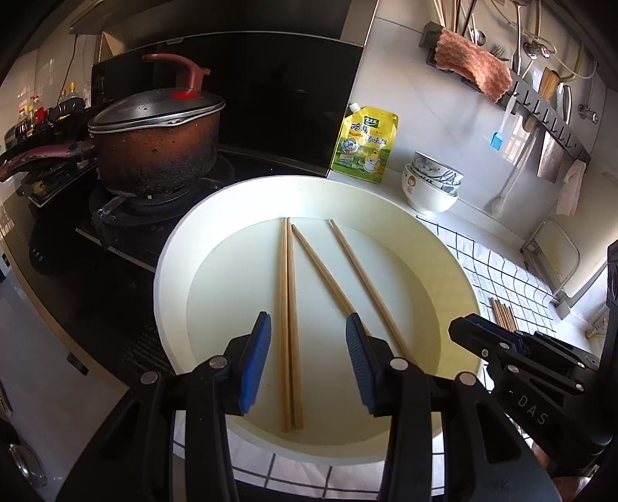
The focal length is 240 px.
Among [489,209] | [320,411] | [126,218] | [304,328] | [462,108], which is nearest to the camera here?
[320,411]

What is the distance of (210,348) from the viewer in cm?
16.5

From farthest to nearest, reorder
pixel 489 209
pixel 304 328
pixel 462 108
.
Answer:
pixel 489 209, pixel 462 108, pixel 304 328

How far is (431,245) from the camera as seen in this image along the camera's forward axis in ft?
0.847

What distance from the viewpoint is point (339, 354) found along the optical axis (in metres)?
0.188

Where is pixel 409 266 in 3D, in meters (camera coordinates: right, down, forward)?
(0.131, 0.009, 0.289)

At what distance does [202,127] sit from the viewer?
0.726 ft

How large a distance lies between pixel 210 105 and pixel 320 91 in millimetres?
264

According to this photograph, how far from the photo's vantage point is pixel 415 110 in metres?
0.421

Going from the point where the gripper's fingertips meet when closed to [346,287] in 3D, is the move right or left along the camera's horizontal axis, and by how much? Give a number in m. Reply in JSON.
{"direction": "right", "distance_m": 0.039}

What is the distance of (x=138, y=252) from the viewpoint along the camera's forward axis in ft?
0.777

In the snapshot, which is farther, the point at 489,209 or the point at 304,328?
the point at 489,209

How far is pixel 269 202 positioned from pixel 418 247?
19.1 centimetres

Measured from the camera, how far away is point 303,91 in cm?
38.5

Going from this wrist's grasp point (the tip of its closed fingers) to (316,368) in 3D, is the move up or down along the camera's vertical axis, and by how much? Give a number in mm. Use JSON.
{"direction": "down", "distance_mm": 52}

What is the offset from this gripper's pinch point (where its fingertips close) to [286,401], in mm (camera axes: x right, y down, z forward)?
(-16, 68, 17)

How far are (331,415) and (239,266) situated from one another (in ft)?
0.530

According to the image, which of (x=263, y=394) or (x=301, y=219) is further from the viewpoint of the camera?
(x=301, y=219)

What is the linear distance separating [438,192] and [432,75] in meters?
0.285

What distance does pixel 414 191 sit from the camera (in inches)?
17.17

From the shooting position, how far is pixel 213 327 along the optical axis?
17.9 cm

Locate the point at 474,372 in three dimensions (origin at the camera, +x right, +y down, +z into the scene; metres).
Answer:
(0.132, 0.090, 0.138)

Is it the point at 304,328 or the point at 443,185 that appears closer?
the point at 304,328

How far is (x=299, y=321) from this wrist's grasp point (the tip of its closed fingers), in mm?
75

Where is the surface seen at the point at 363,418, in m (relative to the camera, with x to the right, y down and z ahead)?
(0.042, 0.123, 0.149)

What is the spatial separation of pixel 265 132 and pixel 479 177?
541 millimetres

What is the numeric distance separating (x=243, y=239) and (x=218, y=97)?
0.202 meters
